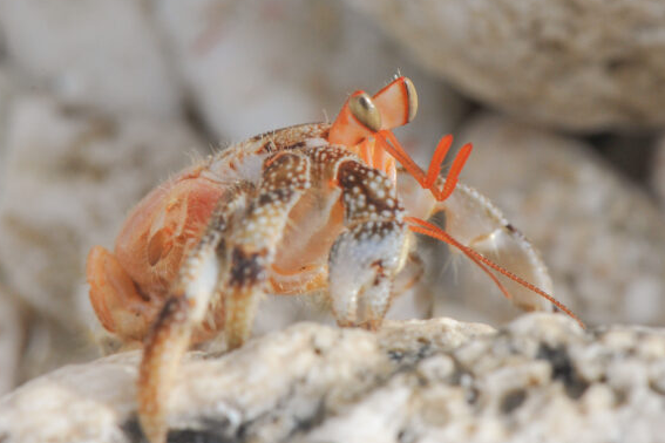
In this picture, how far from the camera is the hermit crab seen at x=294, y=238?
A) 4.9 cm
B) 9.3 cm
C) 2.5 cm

B

